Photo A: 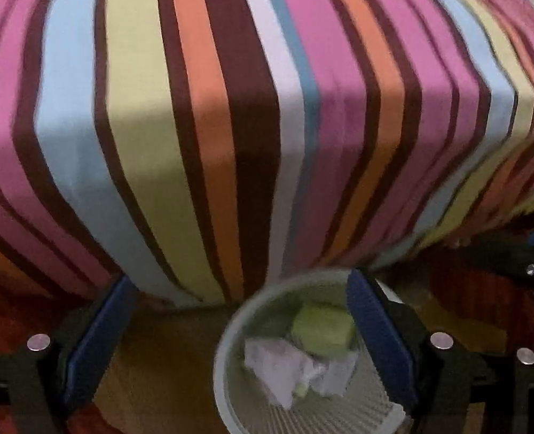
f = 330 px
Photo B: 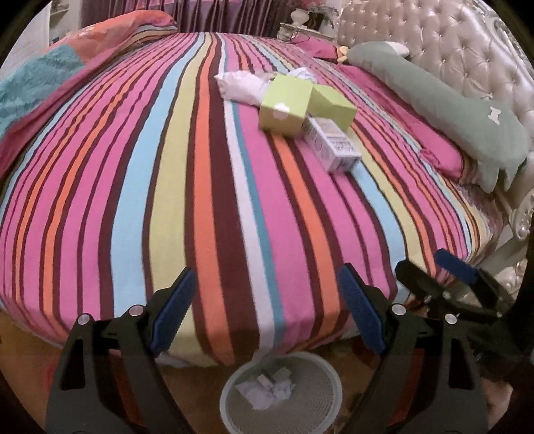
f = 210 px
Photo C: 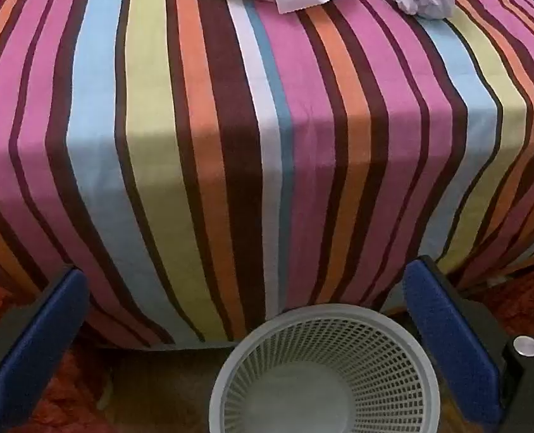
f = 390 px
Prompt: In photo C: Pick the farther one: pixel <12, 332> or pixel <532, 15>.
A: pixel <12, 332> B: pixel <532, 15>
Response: B

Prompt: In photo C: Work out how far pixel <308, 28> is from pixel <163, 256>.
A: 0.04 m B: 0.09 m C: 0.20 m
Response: C

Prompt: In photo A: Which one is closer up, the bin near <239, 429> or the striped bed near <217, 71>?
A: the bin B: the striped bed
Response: B

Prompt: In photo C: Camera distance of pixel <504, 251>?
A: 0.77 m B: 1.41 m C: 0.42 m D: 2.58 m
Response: C

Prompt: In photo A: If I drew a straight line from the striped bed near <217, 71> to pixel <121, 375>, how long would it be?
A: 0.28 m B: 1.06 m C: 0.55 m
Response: C

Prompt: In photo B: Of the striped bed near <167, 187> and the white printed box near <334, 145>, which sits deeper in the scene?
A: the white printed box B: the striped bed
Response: A

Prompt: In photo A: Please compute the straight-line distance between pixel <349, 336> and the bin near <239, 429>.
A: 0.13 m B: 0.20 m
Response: B

